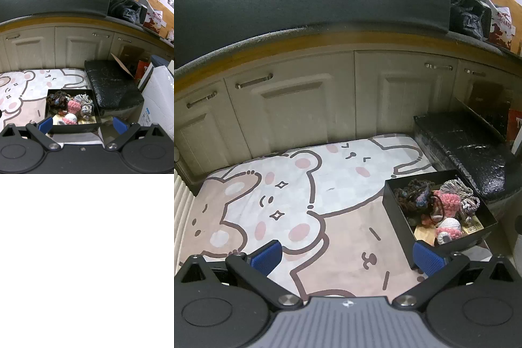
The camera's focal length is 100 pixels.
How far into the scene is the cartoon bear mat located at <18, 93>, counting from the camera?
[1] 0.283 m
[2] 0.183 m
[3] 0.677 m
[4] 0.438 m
[4]
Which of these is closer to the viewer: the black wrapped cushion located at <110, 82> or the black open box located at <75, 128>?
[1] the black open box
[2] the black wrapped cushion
[1]
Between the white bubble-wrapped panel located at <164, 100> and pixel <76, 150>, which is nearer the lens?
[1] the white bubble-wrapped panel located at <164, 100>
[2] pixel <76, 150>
[2]
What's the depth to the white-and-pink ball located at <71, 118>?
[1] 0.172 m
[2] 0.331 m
[2]
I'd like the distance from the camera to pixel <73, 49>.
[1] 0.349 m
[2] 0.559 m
[2]
